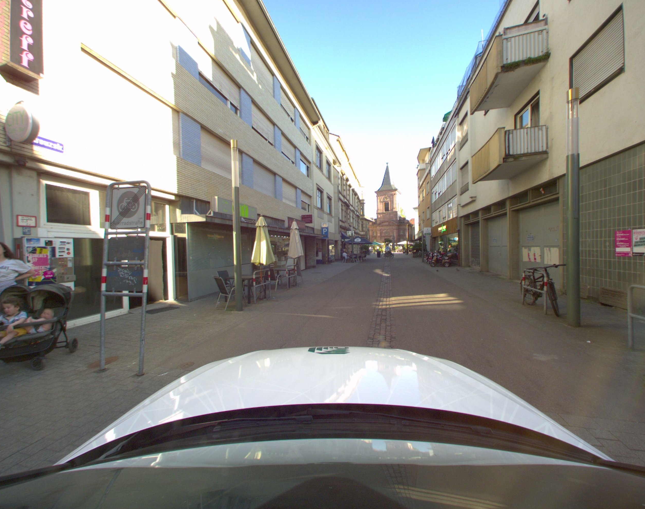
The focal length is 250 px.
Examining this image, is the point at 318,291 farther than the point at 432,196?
No

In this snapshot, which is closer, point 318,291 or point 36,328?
point 36,328

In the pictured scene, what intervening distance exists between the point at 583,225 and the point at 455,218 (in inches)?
510

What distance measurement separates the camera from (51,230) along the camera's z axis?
4921 millimetres

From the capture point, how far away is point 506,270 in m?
12.4

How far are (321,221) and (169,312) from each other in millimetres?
18466

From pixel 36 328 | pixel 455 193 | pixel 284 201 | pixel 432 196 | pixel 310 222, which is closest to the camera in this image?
pixel 36 328

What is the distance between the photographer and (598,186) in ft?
20.6

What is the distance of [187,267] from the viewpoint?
7.66 m

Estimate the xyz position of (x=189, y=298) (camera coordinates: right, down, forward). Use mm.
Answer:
(-4109, 1351, 7753)

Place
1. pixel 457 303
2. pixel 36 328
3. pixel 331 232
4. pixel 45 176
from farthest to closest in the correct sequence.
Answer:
pixel 331 232
pixel 457 303
pixel 45 176
pixel 36 328

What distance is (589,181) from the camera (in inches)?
259

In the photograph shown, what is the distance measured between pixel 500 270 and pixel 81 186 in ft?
54.9

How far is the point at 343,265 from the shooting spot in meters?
23.4

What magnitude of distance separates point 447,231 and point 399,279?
41.1 feet

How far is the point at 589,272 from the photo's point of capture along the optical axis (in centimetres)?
667

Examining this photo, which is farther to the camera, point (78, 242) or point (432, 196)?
point (432, 196)

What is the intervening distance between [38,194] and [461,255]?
20.9m

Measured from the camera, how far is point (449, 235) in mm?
22180

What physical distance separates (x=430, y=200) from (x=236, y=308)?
99.7ft

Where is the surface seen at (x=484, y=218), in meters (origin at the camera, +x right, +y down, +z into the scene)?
(9.50, -2.07, 14.48)

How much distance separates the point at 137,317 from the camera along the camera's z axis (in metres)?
5.98

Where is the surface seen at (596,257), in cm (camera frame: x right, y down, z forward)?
(718, 7, 645)
